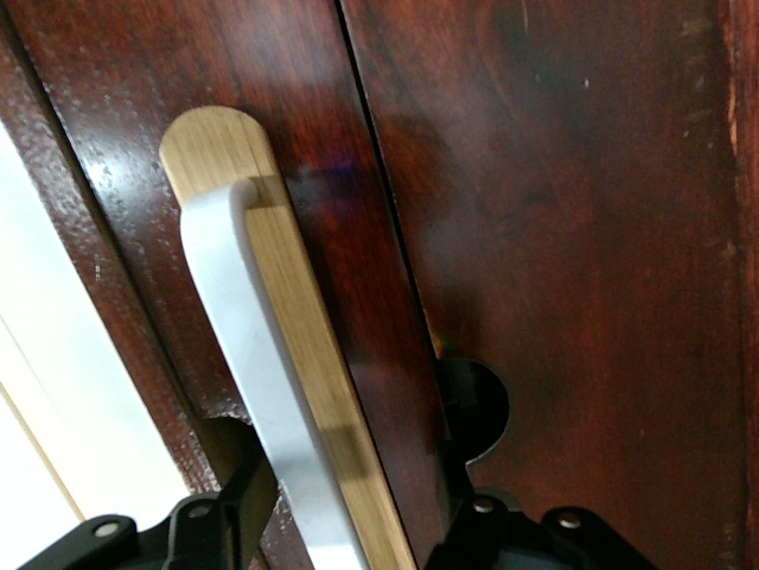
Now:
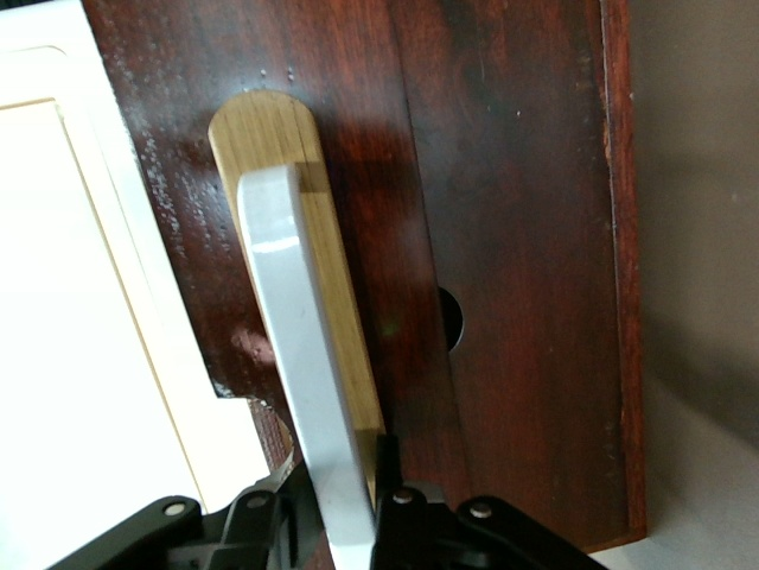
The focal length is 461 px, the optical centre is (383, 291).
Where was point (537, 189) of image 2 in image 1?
[619, 202]
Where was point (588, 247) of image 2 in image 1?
[700, 283]
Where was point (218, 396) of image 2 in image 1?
moved
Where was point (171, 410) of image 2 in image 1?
hidden
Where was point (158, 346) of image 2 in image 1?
[67, 470]
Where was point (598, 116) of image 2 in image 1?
[719, 75]
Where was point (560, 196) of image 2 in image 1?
[655, 210]
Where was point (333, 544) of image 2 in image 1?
moved
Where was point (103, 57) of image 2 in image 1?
moved
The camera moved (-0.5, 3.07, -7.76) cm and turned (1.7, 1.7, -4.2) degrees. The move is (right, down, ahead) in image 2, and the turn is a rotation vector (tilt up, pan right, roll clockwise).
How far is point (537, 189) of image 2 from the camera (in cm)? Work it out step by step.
In image 1: (619, 202)
Lens distortion: small
Without the rotation = (619, 202) rotated by (-1.7, -1.7, 4.2) degrees = (606, 234)
Shift in x = 606 − 537 = 69 px
Pixels from centre = 606 − 383 = 223 px
Depth = (focal length × move right − pixels from centre × move ahead) / shift = (461 × (-0.5) − 223 × (-7.76)) / 69 = (-230.5 − (-1730.48)) / 69 = 1499.98 / 69 = 21.7 cm
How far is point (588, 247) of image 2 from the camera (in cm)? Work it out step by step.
In image 1: (700, 283)
Lens distortion: small
Without the rotation = (700, 283) rotated by (-1.7, -1.7, 4.2) degrees = (680, 319)
Shift in x = 680 − 588 = 92 px
Pixels from centre = 680 − 383 = 297 px
Depth = (focal length × move right − pixels from centre × move ahead) / shift = (461 × (-0.5) − 297 × (-7.76)) / 92 = (-230.5 − (-2304.72)) / 92 = 2074.22 / 92 = 22.5 cm
